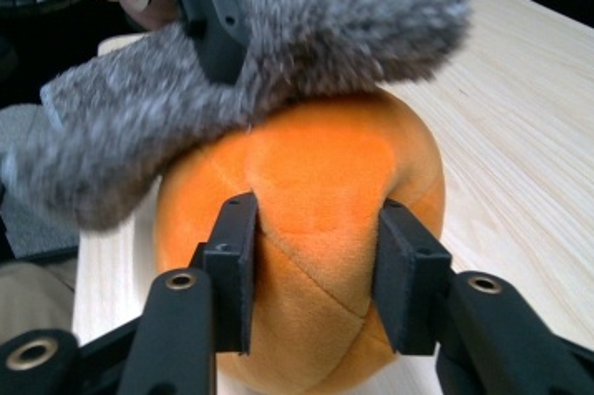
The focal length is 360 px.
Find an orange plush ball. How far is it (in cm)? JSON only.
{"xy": [340, 153], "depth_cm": 9.4}
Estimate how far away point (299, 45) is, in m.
0.095
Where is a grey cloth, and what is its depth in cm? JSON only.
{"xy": [135, 105], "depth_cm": 11.7}
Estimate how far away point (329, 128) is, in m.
0.098
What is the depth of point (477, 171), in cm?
27.2
